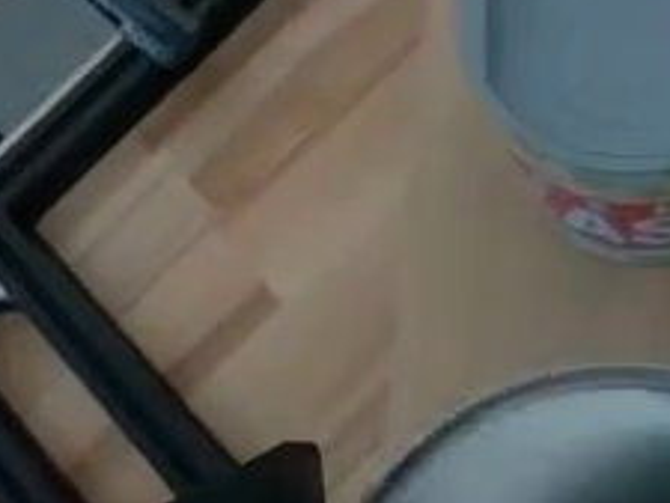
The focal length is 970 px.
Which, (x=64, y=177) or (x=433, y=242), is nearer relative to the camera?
(x=433, y=242)

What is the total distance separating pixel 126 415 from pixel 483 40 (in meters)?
0.255

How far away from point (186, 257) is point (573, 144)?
0.266 metres

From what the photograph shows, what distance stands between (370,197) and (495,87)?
0.714 ft

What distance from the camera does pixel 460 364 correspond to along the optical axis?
0.212 metres

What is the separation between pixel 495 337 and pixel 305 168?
0.205 m

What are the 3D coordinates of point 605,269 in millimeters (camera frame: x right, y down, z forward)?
(59, 4, 206)

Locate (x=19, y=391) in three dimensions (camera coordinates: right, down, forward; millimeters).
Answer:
(-122, 57, 416)

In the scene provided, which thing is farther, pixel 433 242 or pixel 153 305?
pixel 153 305

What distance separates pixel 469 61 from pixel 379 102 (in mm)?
232

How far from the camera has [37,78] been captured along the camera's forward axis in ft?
4.998

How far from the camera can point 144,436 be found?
37.9cm

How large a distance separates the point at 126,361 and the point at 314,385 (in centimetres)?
7.2

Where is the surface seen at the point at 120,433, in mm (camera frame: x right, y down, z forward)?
(-81, 71, 397)

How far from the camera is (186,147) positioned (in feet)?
1.395

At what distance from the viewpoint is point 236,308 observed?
1.305ft

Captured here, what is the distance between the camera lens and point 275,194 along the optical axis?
15.96 inches

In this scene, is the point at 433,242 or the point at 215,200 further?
the point at 215,200

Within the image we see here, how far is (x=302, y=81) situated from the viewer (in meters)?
0.415

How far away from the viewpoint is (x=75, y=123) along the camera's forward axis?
42.6cm

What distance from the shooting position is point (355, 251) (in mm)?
387
